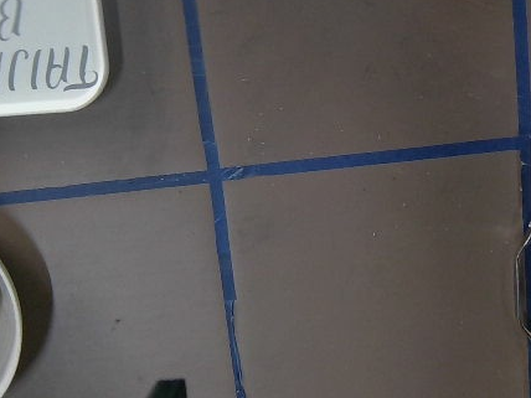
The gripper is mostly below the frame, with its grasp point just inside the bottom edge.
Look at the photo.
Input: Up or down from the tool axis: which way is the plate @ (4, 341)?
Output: Down.
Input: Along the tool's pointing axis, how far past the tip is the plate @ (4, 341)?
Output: Approximately 28.7 centimeters.
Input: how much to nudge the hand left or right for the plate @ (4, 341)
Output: 26.1 centimeters to the left.
